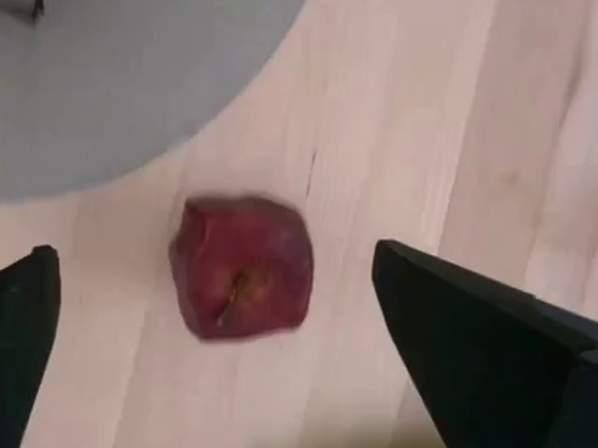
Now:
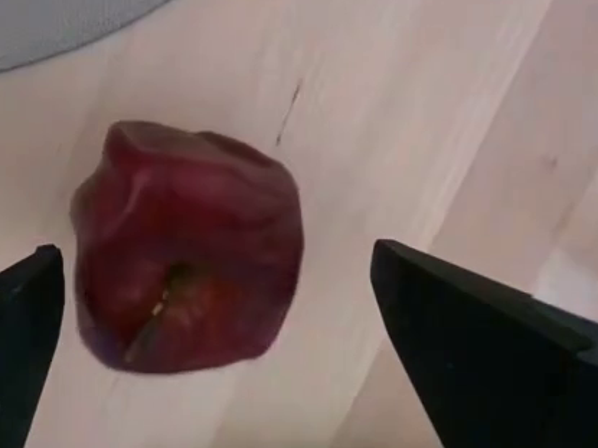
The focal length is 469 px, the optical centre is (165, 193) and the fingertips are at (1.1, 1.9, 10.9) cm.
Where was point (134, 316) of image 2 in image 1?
[218, 304]
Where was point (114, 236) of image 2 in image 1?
[201, 259]
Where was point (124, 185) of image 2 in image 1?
[201, 227]
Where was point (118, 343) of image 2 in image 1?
[211, 320]
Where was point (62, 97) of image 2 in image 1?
[156, 186]
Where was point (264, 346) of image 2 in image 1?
[300, 315]
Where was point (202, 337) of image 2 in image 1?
[259, 313]
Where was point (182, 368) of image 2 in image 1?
[250, 333]
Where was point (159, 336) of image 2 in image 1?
[234, 314]
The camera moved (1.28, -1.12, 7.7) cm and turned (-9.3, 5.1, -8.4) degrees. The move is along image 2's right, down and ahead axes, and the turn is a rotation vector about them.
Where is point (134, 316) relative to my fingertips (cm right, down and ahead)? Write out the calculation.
Same point in image 1: (218, 304)
Lens distortion: small
With the camera's turn undone = (218, 304) rotated by (9.3, -5.1, 8.4) degrees = (165, 229)
Shift in y = 229 - 316 = -87 px
Pixels from centre = 229 - 193 = 36 px
Depth = (focal length × move down - pixels from centre × move ahead) / shift = (469 × (-1.12) - 36 × 7.7) / (-87) = (-525.28 - 277.2) / (-87) = -802.48 / (-87) = 9.2 cm
Right of the camera = (x - centre x) × depth / focal length = (134 - 165) × 9.2 / 469 = -0.6 cm
Down from the camera = (y - centre y) × depth / focal length = (316 - 193) × 9.2 / 469 = 2.4 cm
Offset = (right, down, depth) - fingertips = (-0.6, 2.4, 9.2) - (1.1, 1.9, 10.9) = (-1.7, 0.5, -1.7) cm
Between the fingers? yes
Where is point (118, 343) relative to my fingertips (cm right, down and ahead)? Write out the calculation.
Same point in image 1: (211, 320)
Lens distortion: small
With the camera's turn undone = (211, 320) rotated by (9.3, -5.1, 8.4) degrees = (155, 243)
Shift in y = 243 - 343 = -100 px
Pixels from centre = 243 - 193 = 50 px
Depth = (focal length × move down - pixels from centre × move ahead) / shift = (469 × (-1.12) - 50 × 7.7) / (-100) = (-525.28 - 385) / (-100) = -910.28 / (-100) = 9.1 cm
Right of the camera = (x - centre x) × depth / focal length = (118 - 165) × 9.1 / 469 = -0.9 cm
Down from the camera = (y - centre y) × depth / focal length = (343 - 193) × 9.1 / 469 = 2.9 cm
Offset = (right, down, depth) - fingertips = (-0.9, 2.9, 9.1) - (1.1, 1.9, 10.9) = (-2.0, 1.0, -1.8) cm
Between the fingers? yes
